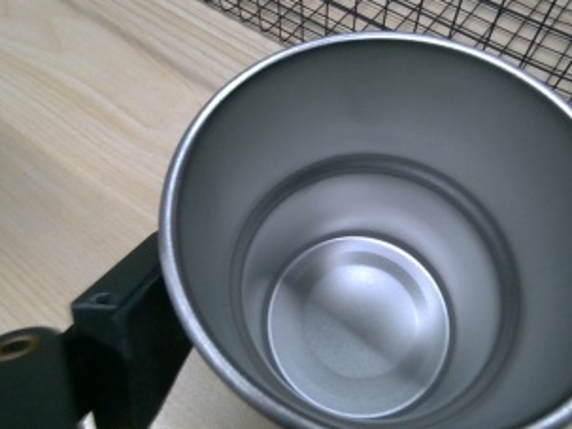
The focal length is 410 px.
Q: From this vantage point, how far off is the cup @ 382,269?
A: 113 mm.
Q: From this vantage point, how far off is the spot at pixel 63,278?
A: 153 mm.
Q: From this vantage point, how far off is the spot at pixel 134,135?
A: 182 mm.
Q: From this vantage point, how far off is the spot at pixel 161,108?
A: 189 mm.
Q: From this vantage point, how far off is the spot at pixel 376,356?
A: 105 mm.
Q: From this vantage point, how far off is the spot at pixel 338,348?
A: 108 mm.
